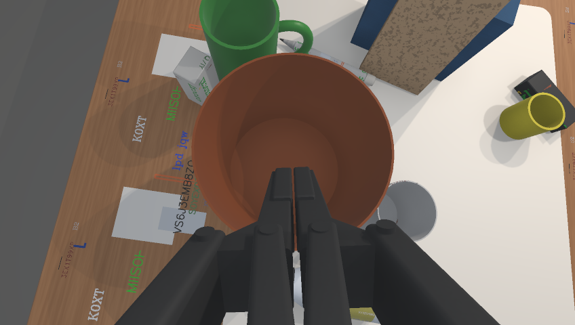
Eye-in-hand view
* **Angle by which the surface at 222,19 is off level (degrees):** 90
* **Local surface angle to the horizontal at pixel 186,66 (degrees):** 0
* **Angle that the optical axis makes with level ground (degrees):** 78
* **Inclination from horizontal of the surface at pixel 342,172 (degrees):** 72
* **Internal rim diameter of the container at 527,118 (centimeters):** 3.8
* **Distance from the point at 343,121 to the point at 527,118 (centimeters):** 21.0
